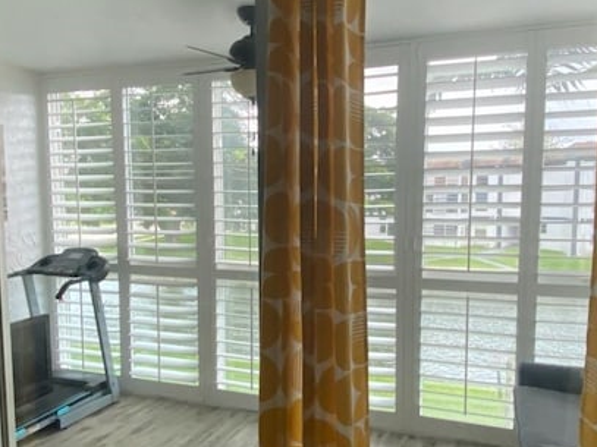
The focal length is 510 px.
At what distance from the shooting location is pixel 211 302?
342 centimetres

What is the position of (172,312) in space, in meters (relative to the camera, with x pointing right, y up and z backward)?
(-0.87, -0.62, -3.49)

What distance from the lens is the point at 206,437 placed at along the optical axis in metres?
3.03

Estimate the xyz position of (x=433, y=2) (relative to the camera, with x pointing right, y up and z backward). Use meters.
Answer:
(0.62, 1.02, -2.44)

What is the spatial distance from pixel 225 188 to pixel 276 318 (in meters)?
2.16

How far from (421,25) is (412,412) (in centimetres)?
215

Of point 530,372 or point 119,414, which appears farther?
point 119,414

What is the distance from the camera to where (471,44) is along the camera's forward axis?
2.82 meters

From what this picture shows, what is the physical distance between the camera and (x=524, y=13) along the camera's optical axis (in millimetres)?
2567

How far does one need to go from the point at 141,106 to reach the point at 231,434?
88.8 inches

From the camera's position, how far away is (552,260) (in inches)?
106

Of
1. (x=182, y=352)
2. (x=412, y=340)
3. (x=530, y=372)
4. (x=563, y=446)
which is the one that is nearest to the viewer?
(x=563, y=446)

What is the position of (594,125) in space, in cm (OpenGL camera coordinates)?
(147, 48, -260)

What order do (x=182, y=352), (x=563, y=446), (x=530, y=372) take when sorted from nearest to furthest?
(x=563, y=446) < (x=530, y=372) < (x=182, y=352)

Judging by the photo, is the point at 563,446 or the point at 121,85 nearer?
the point at 563,446

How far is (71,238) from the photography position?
3.76m

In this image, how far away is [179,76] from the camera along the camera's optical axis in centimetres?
348

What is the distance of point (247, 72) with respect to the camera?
2.23 meters

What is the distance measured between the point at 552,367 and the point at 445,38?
1802mm

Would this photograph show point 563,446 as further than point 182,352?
No

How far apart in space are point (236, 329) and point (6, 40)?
2.22 m

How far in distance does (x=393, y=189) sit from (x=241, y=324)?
51.0 inches

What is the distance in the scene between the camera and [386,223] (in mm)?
2985
